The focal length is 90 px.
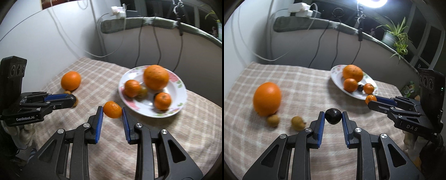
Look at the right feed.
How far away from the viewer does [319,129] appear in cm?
8.1

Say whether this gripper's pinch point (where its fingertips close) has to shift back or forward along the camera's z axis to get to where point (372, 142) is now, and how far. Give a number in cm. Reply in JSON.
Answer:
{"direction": "back", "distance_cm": 6.8}

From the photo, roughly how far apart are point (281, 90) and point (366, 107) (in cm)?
25.2

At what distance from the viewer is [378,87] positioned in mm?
360

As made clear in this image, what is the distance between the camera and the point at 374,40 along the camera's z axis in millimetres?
359

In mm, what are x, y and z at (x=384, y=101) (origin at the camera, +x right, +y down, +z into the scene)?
(110, 20, 159)

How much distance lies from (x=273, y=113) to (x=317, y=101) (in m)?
0.112

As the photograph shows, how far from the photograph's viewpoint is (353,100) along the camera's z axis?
0.252 metres

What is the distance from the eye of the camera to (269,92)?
127mm

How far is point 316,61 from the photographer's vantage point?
0.429m

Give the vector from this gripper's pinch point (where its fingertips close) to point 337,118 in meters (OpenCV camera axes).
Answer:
(0.005, 0.001, -0.019)

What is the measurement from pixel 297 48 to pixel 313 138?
43.0cm

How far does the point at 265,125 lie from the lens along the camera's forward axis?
12.5 centimetres

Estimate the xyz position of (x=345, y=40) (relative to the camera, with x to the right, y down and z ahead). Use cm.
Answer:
(5.9, -25.7, 36.2)

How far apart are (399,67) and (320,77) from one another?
0.616 m

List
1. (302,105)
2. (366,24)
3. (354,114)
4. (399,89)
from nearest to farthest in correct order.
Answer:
(302,105) → (354,114) → (399,89) → (366,24)

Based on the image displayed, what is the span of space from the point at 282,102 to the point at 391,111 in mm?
227

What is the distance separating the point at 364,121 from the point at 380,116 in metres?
0.075

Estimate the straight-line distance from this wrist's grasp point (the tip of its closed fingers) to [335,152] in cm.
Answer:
8.1

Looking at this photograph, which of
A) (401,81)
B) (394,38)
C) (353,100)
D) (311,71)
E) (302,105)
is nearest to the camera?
(302,105)

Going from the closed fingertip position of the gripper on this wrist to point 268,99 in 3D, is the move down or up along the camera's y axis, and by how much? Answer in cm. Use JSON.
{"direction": "up", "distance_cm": 2.1}

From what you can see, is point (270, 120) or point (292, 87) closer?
point (270, 120)

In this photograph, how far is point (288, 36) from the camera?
0.310m

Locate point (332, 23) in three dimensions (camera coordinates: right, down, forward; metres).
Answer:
(-0.005, -0.310, 0.294)

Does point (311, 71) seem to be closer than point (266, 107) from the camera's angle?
No

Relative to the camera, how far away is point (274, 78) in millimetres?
219

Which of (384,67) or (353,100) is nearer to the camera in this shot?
(353,100)
